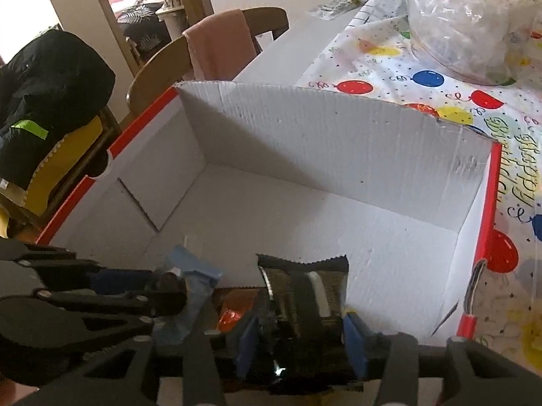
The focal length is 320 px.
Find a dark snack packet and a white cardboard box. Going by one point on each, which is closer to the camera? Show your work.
Dark snack packet: pixel (304, 343), depth ~ 13.3 cm
White cardboard box: pixel (242, 170), depth ~ 32.7 cm
Compare the depths: 13.3 < 32.7
Closer to the camera: dark snack packet
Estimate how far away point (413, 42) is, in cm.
40.6
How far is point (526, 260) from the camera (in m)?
0.23
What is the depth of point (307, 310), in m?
0.14
